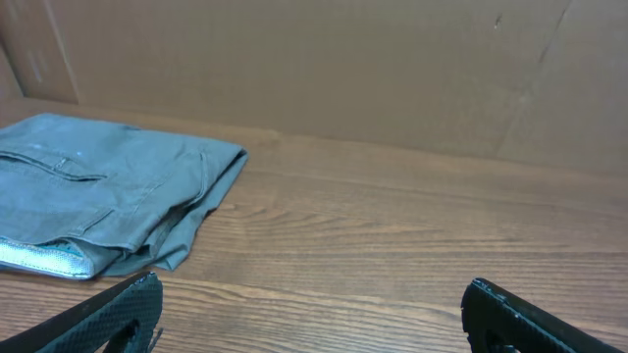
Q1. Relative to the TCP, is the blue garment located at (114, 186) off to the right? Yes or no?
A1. No.

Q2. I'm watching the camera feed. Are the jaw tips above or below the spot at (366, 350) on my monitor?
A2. Above.

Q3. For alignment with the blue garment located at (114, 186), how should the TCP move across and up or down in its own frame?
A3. Left by 21.6 centimeters / down by 8.6 centimeters.

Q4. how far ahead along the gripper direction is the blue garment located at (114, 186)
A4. 22.9 centimeters.

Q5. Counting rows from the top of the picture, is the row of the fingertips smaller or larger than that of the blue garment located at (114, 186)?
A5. Larger.

